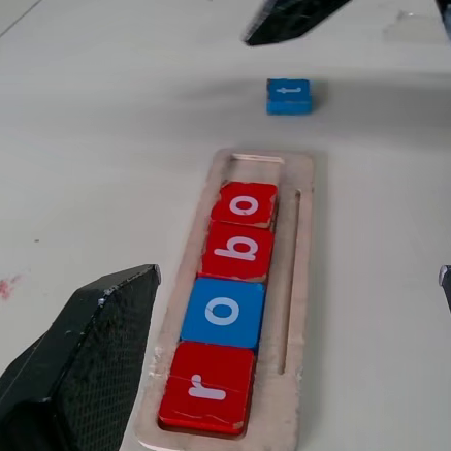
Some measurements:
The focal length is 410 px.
**Question:** The blue block at (224, 312) — how wide is it in reality in cm? A rough figure will do. Format: JSON
**Answer:** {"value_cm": 3}

**Question:** which of the blue block at (224, 312) and the long pale wooden tray does the camera see from farther away
Format: JSON
**Answer:** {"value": "blue block"}

**Question:** Distance of the blue block at (224, 312) relative to the long pale wooden tray at (267, 444) in cm? A rough figure will do. Format: JSON
**Answer:** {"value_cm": 5}

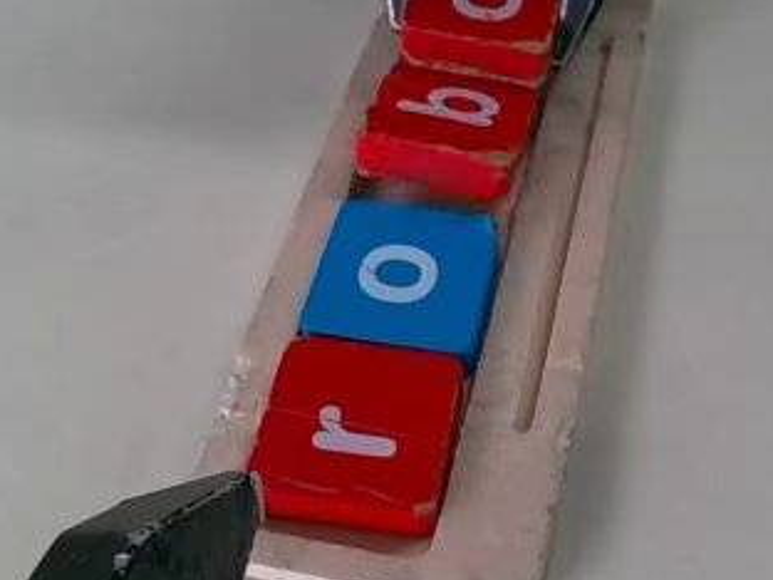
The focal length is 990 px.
**Question:** Distance of the blue block at (405, 276) relative to the long pale wooden tray at (484, 566) in cm? A rough figure will do. Format: JSON
**Answer:** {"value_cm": 5}

